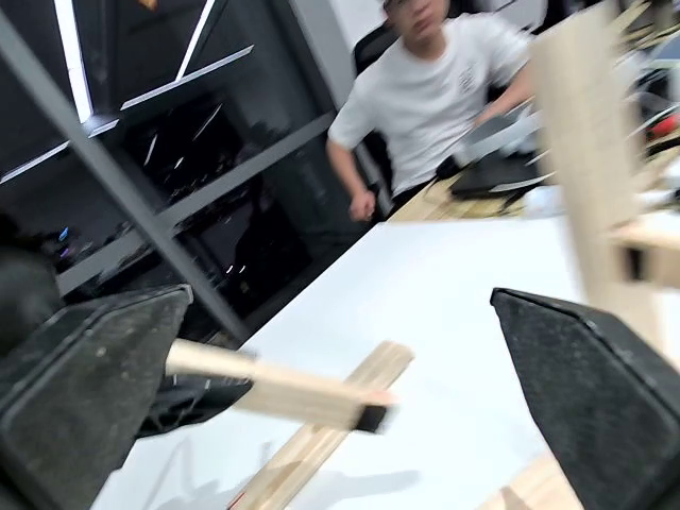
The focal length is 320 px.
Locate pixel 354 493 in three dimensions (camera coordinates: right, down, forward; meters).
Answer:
(0.012, 0.177, 0.261)

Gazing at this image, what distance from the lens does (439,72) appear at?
1.010 m

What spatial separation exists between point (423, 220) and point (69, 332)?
0.626 m

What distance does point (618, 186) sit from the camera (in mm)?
152

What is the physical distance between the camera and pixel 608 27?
140mm

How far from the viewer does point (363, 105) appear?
3.802 ft

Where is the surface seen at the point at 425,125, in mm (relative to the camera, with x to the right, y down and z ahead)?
(296, -508, 1109)

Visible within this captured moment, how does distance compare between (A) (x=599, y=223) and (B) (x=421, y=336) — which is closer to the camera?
(A) (x=599, y=223)

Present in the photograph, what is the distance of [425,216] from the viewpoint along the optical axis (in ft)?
2.119

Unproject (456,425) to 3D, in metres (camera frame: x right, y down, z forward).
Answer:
(0.097, 0.125, 0.267)

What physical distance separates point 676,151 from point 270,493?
0.618 m

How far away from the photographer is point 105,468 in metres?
0.061

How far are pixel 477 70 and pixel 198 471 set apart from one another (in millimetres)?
1232

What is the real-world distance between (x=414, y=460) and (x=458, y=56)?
1143 mm

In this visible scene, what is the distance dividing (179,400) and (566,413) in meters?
0.145

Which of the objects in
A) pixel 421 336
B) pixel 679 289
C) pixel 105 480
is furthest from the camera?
pixel 421 336

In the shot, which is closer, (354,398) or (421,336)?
(354,398)

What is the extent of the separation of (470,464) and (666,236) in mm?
191

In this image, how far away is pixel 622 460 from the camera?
5.2 centimetres

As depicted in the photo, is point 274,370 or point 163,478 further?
point 163,478

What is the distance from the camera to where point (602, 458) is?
0.182 feet

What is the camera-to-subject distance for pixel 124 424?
66 mm

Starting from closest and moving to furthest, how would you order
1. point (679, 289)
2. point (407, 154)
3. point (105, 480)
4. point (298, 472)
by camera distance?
point (105, 480) < point (679, 289) < point (298, 472) < point (407, 154)
